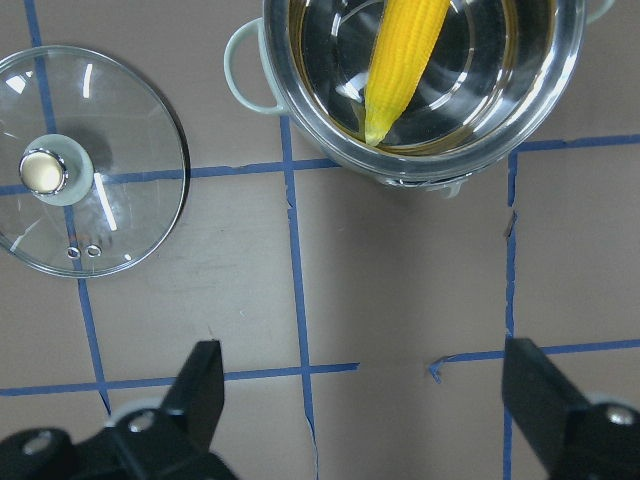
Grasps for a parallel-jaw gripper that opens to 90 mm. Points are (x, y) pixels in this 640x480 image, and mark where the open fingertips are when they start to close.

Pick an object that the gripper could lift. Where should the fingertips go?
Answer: [[17, 179], [107, 161]]

